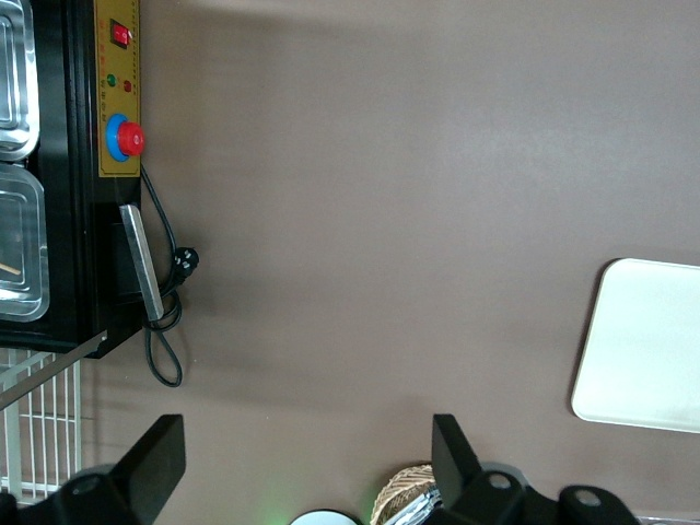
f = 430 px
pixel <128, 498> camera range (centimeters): 10.0
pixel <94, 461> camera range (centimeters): 69.2
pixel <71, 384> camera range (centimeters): 66.0
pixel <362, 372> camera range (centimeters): 64.8
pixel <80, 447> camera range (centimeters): 68.5
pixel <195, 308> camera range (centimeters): 63.6
